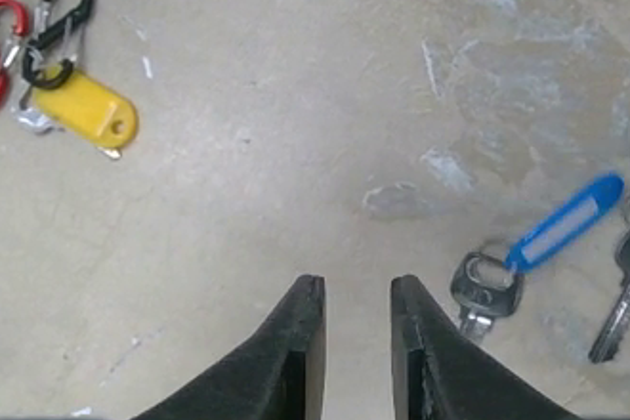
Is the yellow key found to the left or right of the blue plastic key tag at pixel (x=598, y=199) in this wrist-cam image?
left
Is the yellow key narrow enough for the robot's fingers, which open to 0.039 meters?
Yes.
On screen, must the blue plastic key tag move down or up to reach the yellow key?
up
